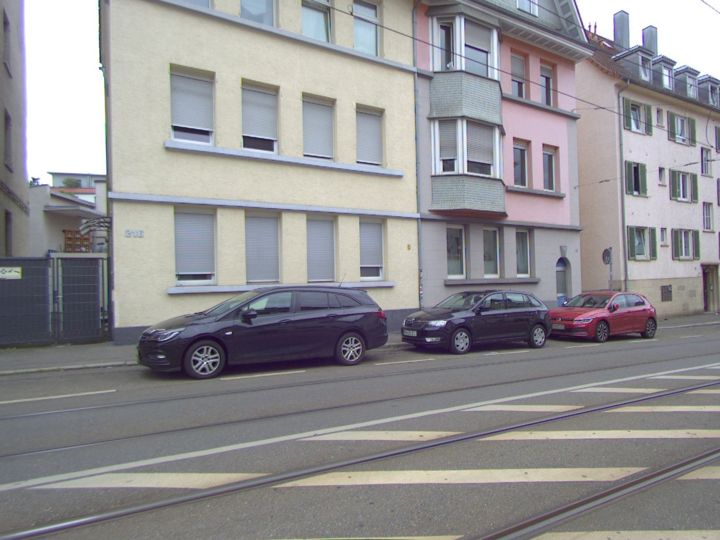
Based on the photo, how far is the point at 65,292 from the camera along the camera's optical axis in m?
10.2

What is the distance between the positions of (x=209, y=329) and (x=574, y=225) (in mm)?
16194

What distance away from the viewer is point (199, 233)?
11.2 meters

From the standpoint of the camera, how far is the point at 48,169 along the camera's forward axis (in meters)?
67.4

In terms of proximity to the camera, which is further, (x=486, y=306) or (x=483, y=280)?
(x=483, y=280)

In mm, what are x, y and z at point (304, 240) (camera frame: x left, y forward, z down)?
(1548, 12417, -805)

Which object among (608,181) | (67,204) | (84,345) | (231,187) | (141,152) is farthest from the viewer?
(67,204)

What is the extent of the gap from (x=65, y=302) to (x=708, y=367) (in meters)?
13.2

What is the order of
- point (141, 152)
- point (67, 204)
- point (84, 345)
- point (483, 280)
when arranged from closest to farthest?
point (84, 345) < point (141, 152) < point (483, 280) < point (67, 204)

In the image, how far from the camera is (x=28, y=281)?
980cm

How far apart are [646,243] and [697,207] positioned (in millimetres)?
5631

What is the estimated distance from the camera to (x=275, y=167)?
1201 centimetres

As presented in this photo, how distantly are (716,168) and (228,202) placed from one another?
90.8ft

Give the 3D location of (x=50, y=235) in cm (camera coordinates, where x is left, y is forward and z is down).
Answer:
(1865, 2713, -201)

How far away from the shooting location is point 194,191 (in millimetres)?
10909

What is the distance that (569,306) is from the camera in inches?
519

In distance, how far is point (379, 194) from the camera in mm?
13628

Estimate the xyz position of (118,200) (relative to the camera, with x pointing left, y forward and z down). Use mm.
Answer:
(5420, 10081, -1509)

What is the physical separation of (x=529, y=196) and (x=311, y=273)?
376 inches

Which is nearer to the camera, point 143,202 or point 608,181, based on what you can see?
point 143,202

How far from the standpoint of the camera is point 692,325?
17314 mm

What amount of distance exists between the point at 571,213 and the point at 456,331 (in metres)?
11.3

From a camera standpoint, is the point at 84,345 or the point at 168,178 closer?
the point at 84,345
